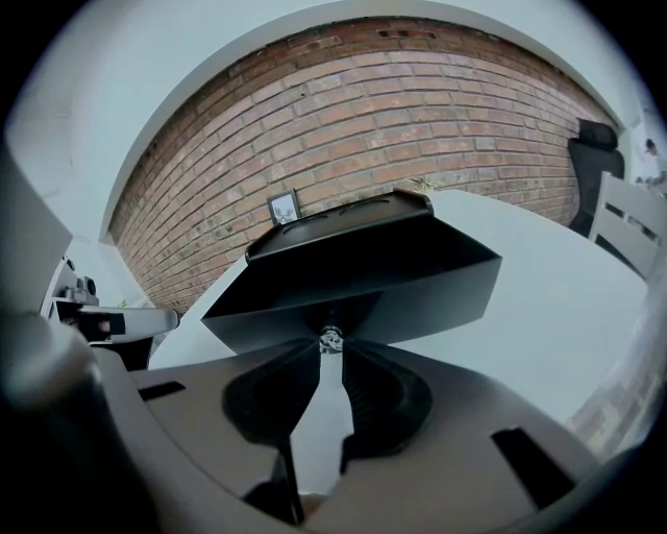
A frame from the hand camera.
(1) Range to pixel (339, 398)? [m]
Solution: 0.093
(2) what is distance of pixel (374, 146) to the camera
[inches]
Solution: 16.9
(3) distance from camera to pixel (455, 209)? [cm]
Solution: 31.0
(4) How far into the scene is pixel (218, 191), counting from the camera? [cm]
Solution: 51.3
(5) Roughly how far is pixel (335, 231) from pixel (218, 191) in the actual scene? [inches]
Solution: 24.8
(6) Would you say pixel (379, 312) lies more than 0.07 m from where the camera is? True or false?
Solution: true
